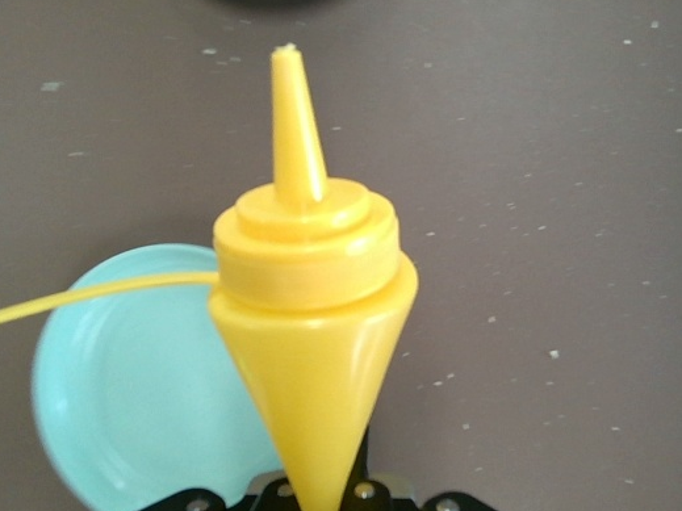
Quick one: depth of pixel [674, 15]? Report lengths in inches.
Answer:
12.0 in
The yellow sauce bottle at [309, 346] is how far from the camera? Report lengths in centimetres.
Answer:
10.1 cm
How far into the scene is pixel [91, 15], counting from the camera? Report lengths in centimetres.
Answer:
36.7 cm
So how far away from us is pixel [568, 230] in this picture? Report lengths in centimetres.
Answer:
31.7 cm
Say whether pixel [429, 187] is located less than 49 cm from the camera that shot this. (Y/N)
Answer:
Y
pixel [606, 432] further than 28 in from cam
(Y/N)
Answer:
N
